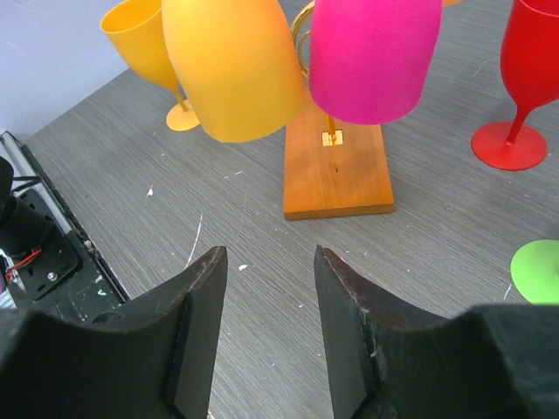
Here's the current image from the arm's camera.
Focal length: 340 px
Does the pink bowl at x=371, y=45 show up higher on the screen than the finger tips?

Yes.

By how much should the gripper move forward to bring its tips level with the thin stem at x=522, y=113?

8.5 inches.

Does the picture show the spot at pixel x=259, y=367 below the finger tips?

Yes.

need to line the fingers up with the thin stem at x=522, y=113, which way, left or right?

Right.

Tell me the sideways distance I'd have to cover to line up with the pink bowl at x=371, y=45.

2.3 inches to the right.

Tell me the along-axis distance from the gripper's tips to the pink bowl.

4.8 inches.

